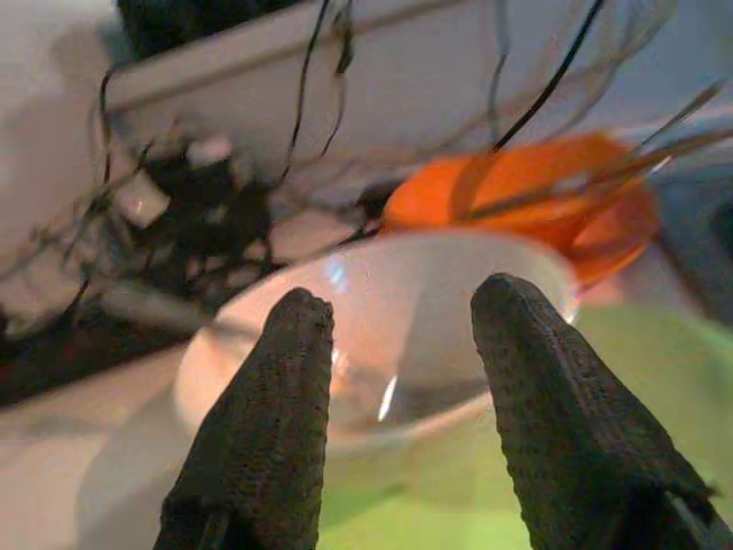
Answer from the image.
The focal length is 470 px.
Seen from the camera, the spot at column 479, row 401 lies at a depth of 13.3 centimetres.
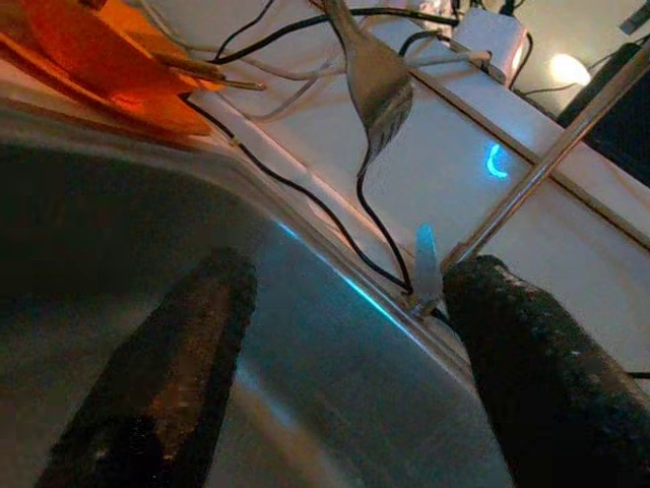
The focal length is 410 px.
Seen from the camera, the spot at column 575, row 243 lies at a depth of 42.6 centimetres.
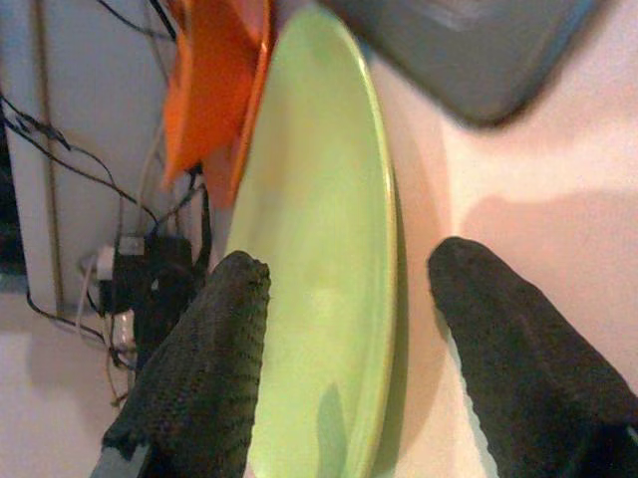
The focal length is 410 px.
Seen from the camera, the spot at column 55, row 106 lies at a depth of 48.8 centimetres.
